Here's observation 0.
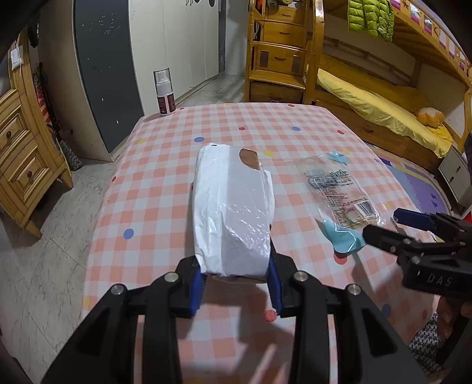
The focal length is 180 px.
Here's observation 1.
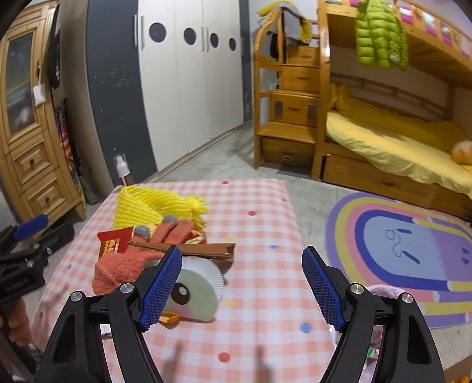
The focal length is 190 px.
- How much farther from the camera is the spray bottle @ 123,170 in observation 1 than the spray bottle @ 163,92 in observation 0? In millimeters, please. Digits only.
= 157
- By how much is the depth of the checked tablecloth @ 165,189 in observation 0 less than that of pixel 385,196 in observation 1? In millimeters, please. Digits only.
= 867
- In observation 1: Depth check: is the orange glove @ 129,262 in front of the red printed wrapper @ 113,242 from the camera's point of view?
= Yes
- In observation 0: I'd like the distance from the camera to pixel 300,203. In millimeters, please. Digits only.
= 179
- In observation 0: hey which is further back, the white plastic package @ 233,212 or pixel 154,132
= pixel 154,132
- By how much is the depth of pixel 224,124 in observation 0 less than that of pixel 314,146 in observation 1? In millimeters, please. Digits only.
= 893
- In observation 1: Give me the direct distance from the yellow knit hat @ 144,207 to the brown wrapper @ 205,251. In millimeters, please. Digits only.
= 144
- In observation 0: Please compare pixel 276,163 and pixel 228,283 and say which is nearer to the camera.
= pixel 228,283
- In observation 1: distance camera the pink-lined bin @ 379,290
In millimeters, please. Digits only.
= 315
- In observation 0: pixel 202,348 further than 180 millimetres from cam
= No
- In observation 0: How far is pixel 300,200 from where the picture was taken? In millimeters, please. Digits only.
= 181
